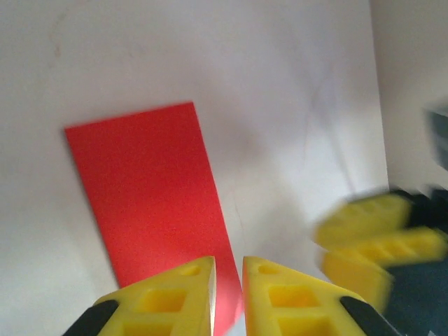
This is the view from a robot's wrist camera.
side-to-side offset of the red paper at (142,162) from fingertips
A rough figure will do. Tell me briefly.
58 millimeters to the left.

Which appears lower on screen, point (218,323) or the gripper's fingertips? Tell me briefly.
In the photo, point (218,323) appears lower than the gripper's fingertips.

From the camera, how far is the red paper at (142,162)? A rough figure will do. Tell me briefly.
The depth is 186 millimeters.

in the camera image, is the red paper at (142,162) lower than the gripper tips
No.

